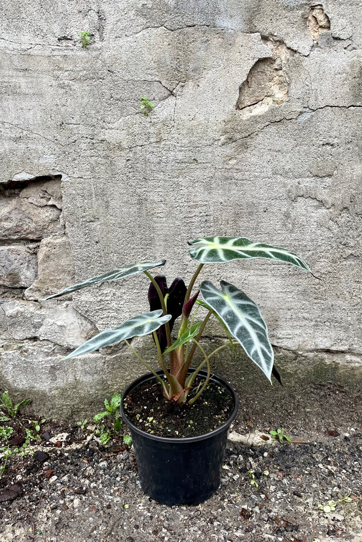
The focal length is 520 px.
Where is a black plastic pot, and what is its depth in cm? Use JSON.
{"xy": [180, 458], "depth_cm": 70.1}
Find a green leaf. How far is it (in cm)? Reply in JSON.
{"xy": [239, 250], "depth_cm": 62.4}
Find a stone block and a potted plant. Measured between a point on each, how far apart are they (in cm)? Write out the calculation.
Stone block: pixel (52, 268), depth: about 84.1 cm
Potted plant: pixel (180, 385), depth: about 74.5 cm
Offset across the image: about 26.7 cm
Depth offset = 84.1 - 74.5 = 9.6 cm
Distance = sqrt(offset across the image^2 + depth offset^2) = sqrt(26.7^2 + 9.6^2) = 28.4 cm
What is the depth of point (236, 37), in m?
0.751
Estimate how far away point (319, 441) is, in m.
0.833
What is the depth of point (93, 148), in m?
0.791
